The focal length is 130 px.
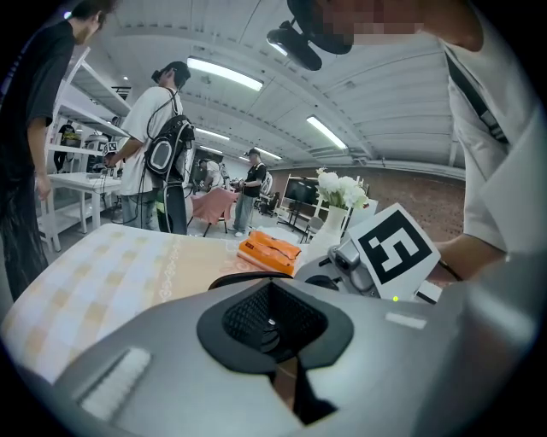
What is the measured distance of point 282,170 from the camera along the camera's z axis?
538.7 centimetres

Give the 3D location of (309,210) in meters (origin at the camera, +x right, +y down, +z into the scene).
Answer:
(1.427, -0.194, 4.504)

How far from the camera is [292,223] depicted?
16.436 ft

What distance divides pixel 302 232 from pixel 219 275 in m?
4.40

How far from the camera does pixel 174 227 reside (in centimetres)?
85.3

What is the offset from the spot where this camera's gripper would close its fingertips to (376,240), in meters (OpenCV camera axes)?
(0.098, -0.029, -0.005)

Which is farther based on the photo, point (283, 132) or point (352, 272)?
point (283, 132)

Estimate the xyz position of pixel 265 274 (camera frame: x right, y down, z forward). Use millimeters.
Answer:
(-9, 102, 210)

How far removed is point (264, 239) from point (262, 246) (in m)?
0.02

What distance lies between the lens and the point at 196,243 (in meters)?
0.33

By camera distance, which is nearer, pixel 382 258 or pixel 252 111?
pixel 382 258

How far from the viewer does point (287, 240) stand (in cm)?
33.6

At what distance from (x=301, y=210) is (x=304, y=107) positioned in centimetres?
343.0

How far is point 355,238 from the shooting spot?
0.407ft

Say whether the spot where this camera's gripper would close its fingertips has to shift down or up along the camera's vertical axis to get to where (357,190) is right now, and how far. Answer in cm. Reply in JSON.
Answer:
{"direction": "up", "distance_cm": 12.1}

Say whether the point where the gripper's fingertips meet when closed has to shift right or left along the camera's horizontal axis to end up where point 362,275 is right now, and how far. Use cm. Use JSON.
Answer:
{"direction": "right", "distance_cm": 9.1}

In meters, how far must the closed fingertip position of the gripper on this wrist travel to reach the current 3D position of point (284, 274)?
0.13

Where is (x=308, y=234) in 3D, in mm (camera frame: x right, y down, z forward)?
(1133, 547, 3642)

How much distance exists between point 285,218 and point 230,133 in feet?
13.88

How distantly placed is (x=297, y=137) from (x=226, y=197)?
10.814ft

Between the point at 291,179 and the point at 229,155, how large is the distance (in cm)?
290.9

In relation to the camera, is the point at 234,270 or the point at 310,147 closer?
the point at 234,270

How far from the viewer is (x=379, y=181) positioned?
2.84 m

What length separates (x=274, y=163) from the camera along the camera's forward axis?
537.0 cm

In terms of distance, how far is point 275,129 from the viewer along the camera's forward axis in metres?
3.54

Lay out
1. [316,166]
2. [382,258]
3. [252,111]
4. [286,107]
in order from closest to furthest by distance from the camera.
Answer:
[382,258]
[286,107]
[252,111]
[316,166]

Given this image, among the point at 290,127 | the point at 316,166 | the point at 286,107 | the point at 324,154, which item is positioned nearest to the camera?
the point at 286,107
